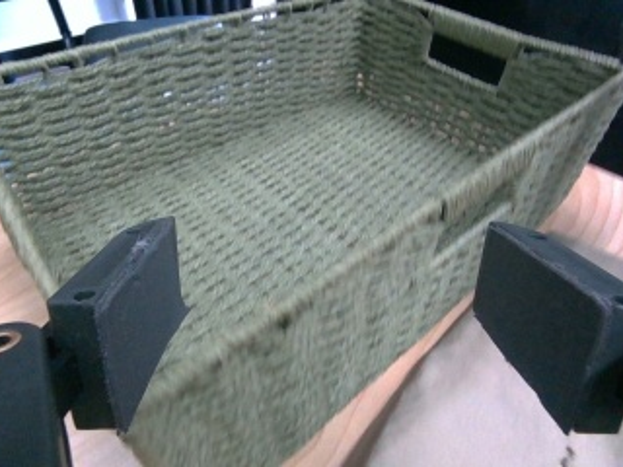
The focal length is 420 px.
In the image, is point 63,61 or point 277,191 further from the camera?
point 277,191

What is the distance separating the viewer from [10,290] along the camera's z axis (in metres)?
0.275

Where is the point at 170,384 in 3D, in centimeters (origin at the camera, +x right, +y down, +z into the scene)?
(-3.4, 3.7, 10.1)

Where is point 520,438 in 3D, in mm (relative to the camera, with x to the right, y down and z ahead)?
(105, 103, 216)

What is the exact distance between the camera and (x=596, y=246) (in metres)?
0.342

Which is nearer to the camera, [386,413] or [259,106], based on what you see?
[386,413]

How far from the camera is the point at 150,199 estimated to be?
1.131ft

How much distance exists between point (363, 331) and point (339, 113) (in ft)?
1.073

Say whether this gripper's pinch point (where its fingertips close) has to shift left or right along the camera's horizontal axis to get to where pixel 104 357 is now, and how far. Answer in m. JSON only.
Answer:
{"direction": "left", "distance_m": 0.036}

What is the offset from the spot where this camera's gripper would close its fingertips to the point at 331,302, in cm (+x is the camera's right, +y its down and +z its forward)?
(0.4, 1.8, 4.4)

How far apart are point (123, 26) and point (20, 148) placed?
1016mm

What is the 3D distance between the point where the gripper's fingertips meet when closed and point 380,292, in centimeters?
7.7

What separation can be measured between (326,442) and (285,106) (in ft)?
1.078

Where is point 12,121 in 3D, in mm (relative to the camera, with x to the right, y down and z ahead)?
(-199, -75, 270)

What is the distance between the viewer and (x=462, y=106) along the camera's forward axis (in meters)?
0.410

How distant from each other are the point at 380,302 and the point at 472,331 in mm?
104

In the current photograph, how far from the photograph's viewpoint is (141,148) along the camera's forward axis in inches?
13.72

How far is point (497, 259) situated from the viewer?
0.094 metres

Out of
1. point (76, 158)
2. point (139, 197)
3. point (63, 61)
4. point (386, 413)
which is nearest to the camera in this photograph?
point (386, 413)

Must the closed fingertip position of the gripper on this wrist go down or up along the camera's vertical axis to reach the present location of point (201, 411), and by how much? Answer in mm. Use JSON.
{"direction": "down", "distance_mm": 49}

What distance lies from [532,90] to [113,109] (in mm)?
336

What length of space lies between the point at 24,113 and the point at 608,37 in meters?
1.219

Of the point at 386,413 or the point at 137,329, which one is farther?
the point at 386,413

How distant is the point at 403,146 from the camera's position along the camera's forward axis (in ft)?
1.396

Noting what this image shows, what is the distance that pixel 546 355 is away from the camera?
81 mm

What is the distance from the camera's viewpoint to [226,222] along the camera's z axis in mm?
331

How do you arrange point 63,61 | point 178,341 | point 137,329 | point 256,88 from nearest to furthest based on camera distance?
point 137,329 → point 178,341 → point 63,61 → point 256,88
